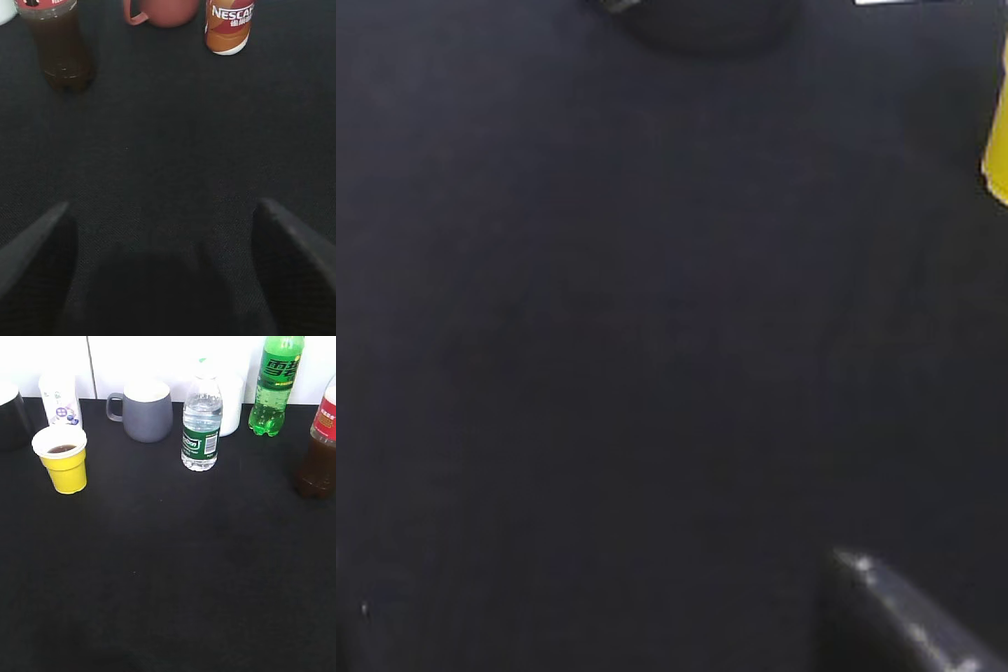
Input: I'm trying to figure out how much farther back point column 538, row 343 is than point column 638, row 575. Any idea in m? Tell me briefly.
Output: That's about 0.06 m.
Input: Say how far point column 363, row 346 is from point column 538, row 343. Answer in m. Tell me briefly.
Output: Best guess: 0.06 m.
Input: Point column 991, row 516 — depth in m? Tell me briefly.
Output: About 0.35 m.
Input: I'd like the distance from the camera to point column 704, row 282. Answer in m. Tell me briefly.
Output: Looks like 0.41 m.
Input: Camera-to-point column 876, row 142 range in m? Tell me briefly.
Output: That's 0.47 m.
Input: distance from camera to point column 363, row 346 in m? Tell me briefly.
Output: Roughly 0.37 m.
